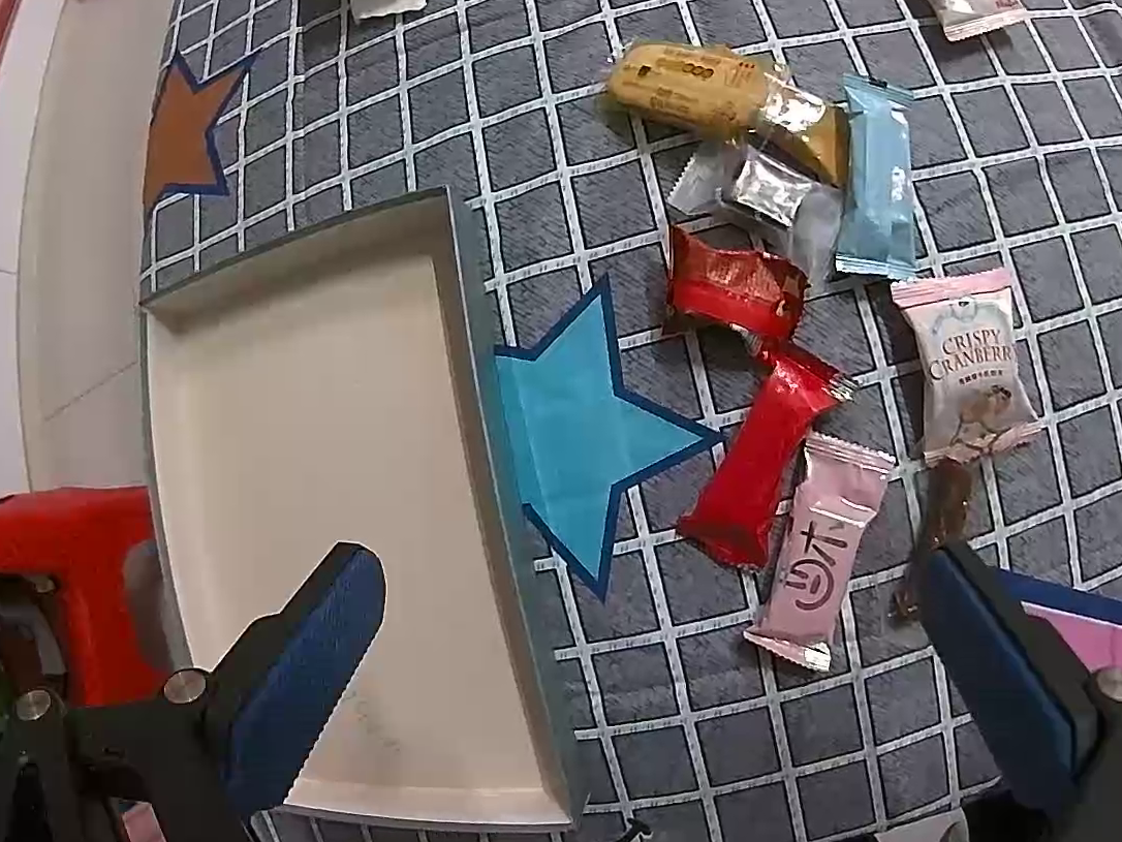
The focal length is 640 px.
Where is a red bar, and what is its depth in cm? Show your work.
Pixel: (764, 455)
Opposite edges: (712, 559), (814, 355)
Apparent size = sqrt((814 - 712)^2 + (559 - 355)^2) = 228 px
Real size ≈ 9.8 cm
Depth = focal length * real size / apparent size = 640 * 9.8 / 228 = 27.5 cm
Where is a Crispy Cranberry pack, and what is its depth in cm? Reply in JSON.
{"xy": [970, 362], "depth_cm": 25.1}
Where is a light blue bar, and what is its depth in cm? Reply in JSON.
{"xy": [877, 181], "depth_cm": 26.4}
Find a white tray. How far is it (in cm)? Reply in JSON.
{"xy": [304, 449], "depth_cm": 29.4}
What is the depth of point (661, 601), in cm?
27.1
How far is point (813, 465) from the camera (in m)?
0.265
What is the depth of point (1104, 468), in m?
0.254
